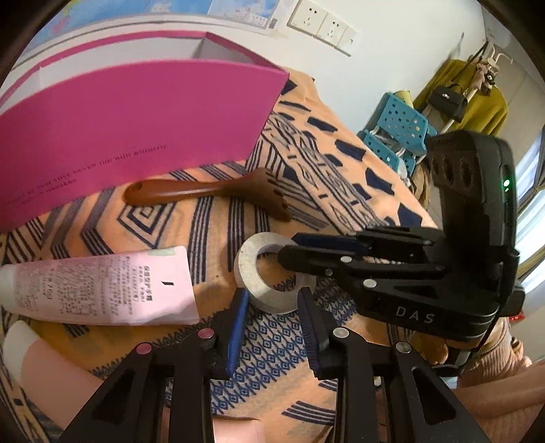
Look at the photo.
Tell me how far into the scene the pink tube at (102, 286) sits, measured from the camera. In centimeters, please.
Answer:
8.4 centimeters
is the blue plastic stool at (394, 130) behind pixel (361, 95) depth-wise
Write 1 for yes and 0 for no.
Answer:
1
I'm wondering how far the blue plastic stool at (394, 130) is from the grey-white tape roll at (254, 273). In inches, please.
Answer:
34.9 inches
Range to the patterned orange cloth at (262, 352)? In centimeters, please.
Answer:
11.9 centimeters
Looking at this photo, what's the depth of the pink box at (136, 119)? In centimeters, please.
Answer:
10.4 centimeters
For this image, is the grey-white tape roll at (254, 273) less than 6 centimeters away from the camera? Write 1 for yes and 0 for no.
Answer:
0
